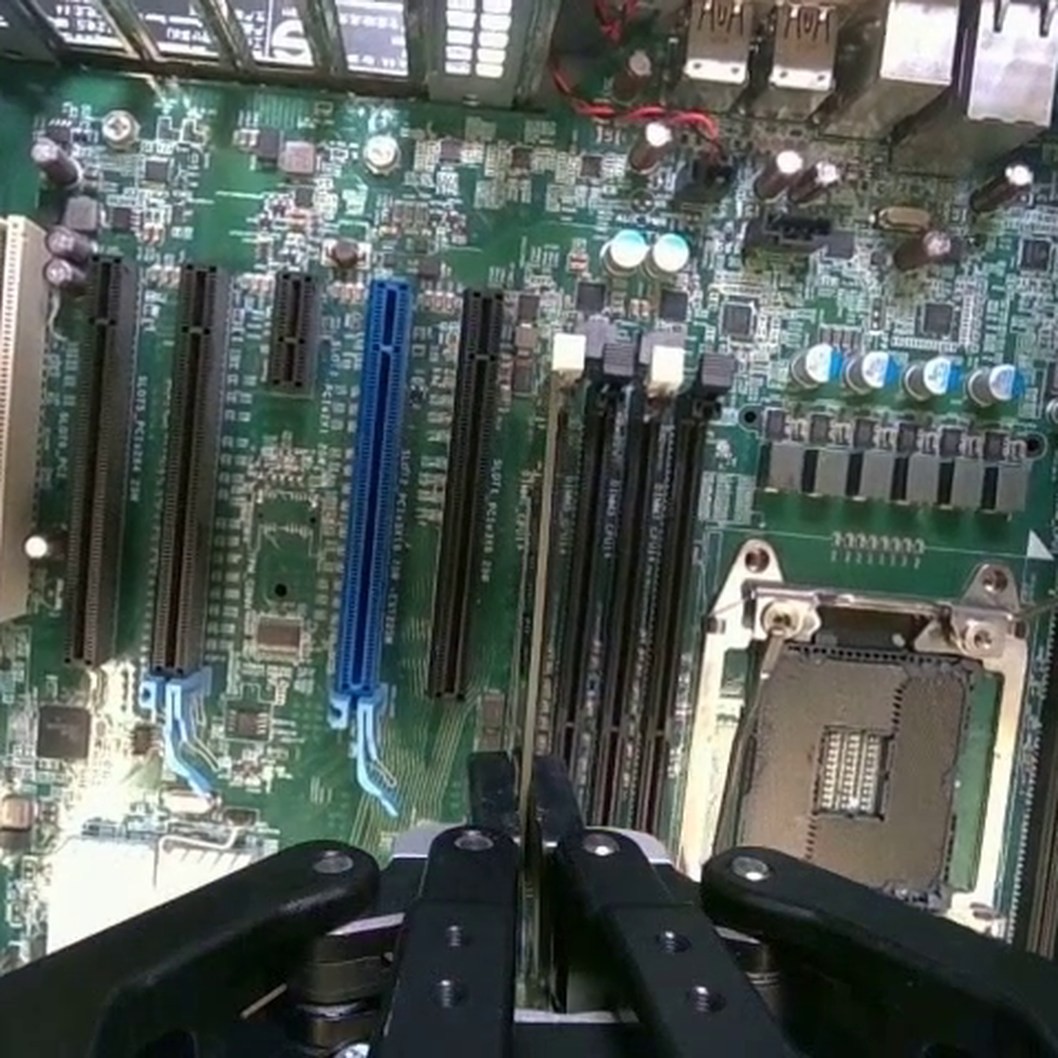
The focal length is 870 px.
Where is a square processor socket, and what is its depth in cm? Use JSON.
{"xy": [867, 752], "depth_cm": 20.0}
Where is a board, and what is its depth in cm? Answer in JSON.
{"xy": [270, 574], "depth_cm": 19.6}
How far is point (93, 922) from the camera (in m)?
0.20
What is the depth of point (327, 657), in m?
0.20
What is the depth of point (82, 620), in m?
0.19
